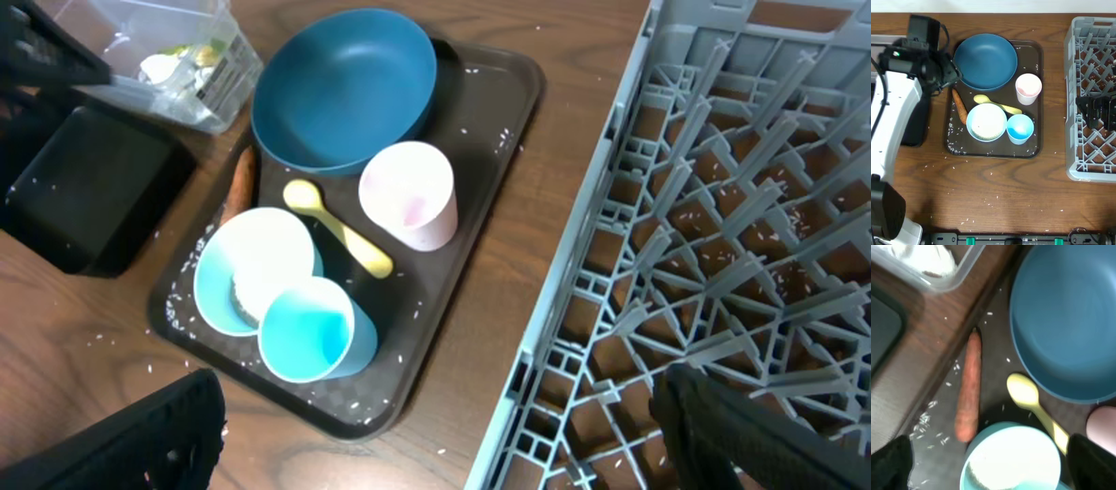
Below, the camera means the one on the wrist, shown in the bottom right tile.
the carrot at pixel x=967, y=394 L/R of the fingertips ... Left.
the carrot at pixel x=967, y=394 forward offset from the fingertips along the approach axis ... 14.2 centimeters.
